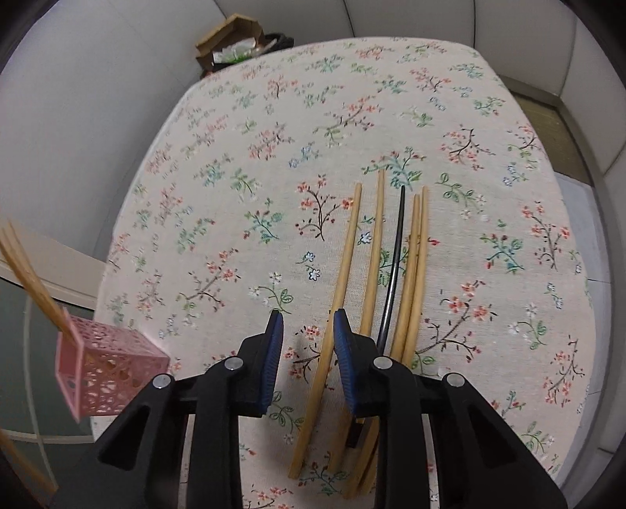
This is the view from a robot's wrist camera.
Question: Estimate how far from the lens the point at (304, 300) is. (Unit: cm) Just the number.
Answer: 17.6

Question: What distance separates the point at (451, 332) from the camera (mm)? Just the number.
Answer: 136

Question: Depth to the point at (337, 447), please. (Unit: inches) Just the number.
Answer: 5.1

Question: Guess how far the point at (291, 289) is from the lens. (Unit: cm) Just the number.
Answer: 18.2

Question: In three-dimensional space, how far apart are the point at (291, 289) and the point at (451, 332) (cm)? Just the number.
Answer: 12.0

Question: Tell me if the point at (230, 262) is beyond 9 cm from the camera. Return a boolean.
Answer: True

